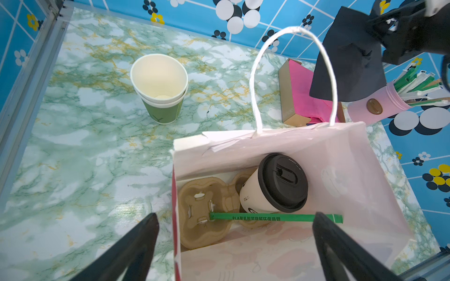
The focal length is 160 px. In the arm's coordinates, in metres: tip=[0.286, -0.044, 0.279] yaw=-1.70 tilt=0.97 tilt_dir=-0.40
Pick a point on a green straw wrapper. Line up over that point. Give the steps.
Green straw wrapper: pixel (274, 218)
Going straight down, the gripper lands at: (187, 216)
Gap right in the picture: about 0.119 m
Gap up in the picture: about -0.003 m
Picture right, in the arm's axes = (cos(yaw), sin(yaw)) = (cos(-1.70), sin(-1.70)) = (-0.129, -0.992)
Picture up, in the arm's axes = (-sin(yaw), cos(yaw)) = (0.992, -0.129)
Move = gap right * picture right + gap up * picture up = 0.119 * (-0.129, -0.992) + (-0.003) * (0.992, -0.129) = (-0.018, -0.118) m
Goal = tip + move = (0.286, -0.044) + (-0.018, -0.118) = (0.268, -0.162) m
Length of the move = sqrt((-0.018)^2 + (-0.118)^2) = 0.119 m
Already lined up (within 0.02 m)? 0.119 >= 0.02, so no
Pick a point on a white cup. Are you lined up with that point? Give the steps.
White cup: pixel (253, 194)
Going straight down, the gripper lands at: (187, 216)
Gap right in the picture: about 0.095 m
Gap up in the picture: about 0.029 m
Picture right, in the arm's axes = (cos(yaw), sin(yaw)) = (cos(-1.70), sin(-1.70)) = (-0.129, -0.992)
Picture up, in the arm's axes = (-sin(yaw), cos(yaw)) = (0.992, -0.129)
Move = gap right * picture right + gap up * picture up = 0.095 * (-0.129, -0.992) + 0.029 * (0.992, -0.129) = (0.017, -0.098) m
Goal = tip + move = (0.286, -0.044) + (0.017, -0.098) = (0.303, -0.142) m
Length of the move = sqrt(0.017^2 + (-0.098)^2) = 0.099 m
Lined up (within 0.02 m)? 0.099 >= 0.02, so no
